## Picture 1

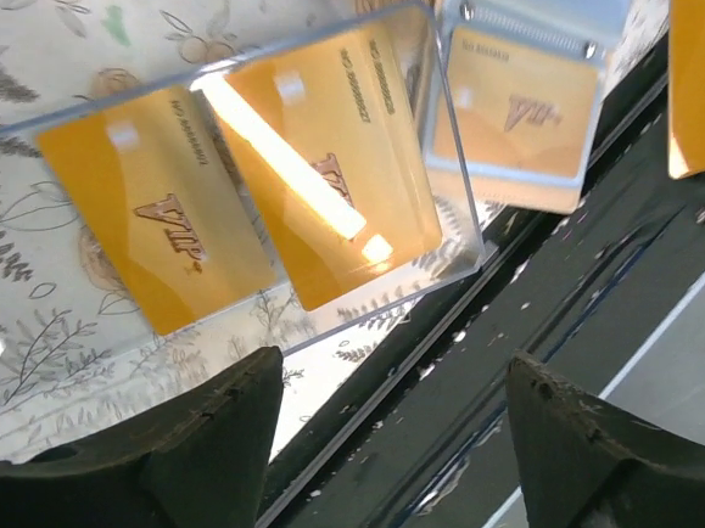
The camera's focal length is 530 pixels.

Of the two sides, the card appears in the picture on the left.
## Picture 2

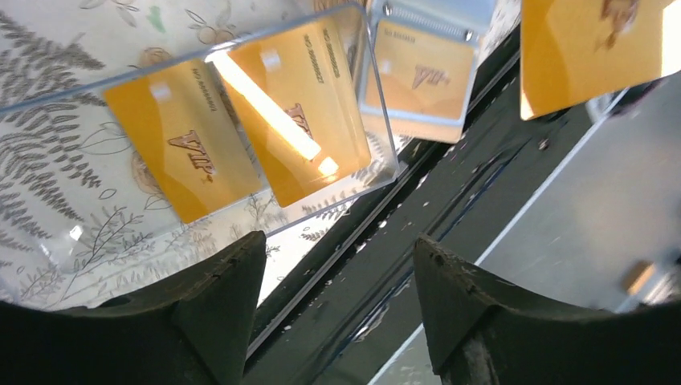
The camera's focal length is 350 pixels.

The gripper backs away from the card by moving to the right.
